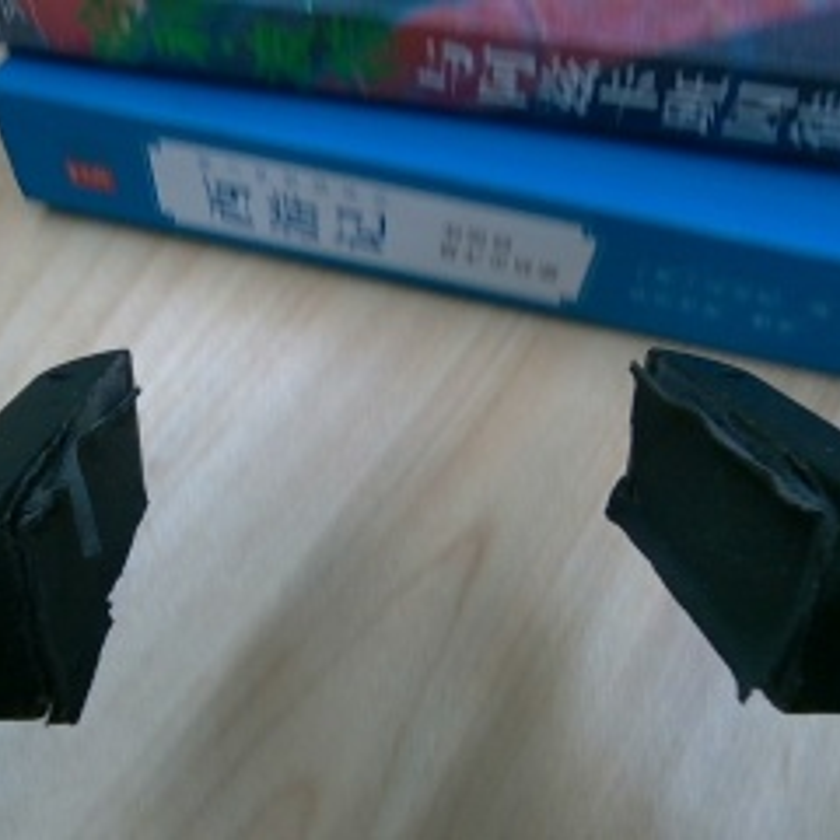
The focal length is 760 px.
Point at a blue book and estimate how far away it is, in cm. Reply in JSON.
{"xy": [505, 225], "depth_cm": 13.4}
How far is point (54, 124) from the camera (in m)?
0.15
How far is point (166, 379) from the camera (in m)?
0.15
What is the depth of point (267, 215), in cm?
14.9
